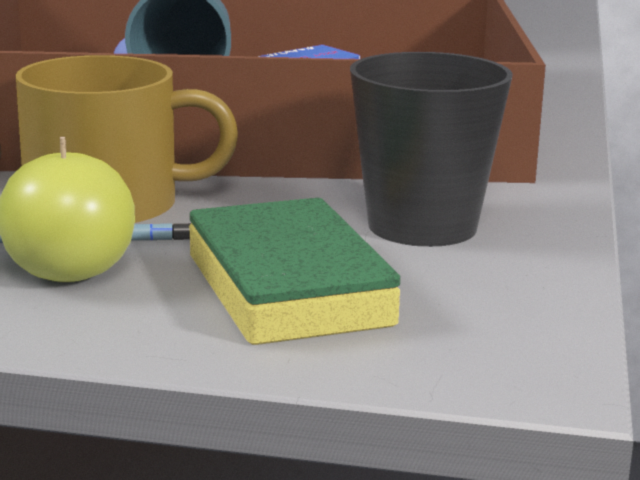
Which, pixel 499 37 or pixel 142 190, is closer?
pixel 142 190

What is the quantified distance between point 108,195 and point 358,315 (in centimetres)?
13.5

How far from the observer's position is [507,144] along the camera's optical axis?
790 millimetres

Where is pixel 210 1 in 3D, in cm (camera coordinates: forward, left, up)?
(81.7, 6.9, 15.1)

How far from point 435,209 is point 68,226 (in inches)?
7.74

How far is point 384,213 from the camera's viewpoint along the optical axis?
27.45 inches

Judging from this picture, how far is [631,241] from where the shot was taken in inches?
83.84

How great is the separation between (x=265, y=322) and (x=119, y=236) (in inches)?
3.78

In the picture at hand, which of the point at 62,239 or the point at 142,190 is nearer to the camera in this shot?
the point at 62,239

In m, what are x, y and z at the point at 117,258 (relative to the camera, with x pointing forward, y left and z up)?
(0.636, 0.100, -0.009)

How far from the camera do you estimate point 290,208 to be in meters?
0.672

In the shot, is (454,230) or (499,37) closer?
(454,230)

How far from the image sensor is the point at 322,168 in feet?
2.615

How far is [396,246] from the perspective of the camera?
69.6 cm

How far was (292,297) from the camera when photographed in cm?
57.6

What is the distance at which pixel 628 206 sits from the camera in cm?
210.9

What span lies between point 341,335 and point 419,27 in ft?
1.589
